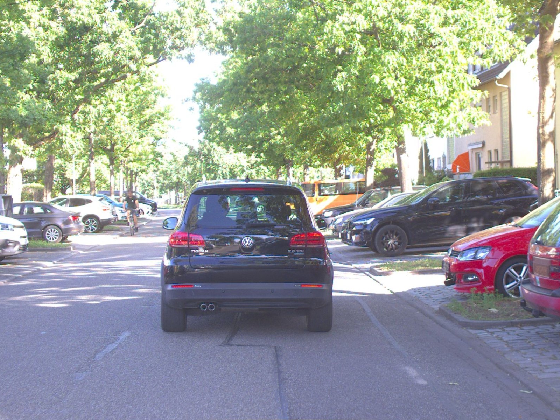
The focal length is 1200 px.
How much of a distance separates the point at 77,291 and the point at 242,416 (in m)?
12.7

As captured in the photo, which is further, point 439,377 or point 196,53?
point 196,53

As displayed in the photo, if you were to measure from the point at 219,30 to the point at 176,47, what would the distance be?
22.0 ft

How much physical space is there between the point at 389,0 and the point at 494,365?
27.9m

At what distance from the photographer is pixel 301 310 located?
1177 centimetres

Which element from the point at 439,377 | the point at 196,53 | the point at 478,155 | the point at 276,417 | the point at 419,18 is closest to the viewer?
the point at 276,417

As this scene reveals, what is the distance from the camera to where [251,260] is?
11782 millimetres

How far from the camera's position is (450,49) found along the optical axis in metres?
37.1

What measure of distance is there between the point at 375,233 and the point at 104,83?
2105 cm

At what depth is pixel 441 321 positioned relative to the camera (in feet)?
48.5

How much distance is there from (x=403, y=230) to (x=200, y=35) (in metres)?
18.8

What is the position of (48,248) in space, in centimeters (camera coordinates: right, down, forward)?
(-684, 114, 3546)

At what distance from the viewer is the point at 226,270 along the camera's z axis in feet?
38.9

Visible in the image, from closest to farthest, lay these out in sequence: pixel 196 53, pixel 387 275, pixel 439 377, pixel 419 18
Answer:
pixel 439 377 < pixel 387 275 < pixel 419 18 < pixel 196 53

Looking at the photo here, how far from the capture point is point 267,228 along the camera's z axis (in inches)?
471

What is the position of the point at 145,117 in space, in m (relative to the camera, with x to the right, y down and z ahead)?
(-7.34, -5.04, 65.53)

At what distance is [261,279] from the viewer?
38.8ft

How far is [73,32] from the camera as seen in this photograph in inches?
1683

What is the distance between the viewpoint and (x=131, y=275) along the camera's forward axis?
2413cm

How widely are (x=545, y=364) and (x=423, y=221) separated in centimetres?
1608

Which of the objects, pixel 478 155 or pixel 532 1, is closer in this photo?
pixel 532 1

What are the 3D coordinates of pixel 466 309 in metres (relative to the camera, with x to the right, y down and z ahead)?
(2.32, 1.23, 14.99)

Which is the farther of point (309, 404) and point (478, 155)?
point (478, 155)
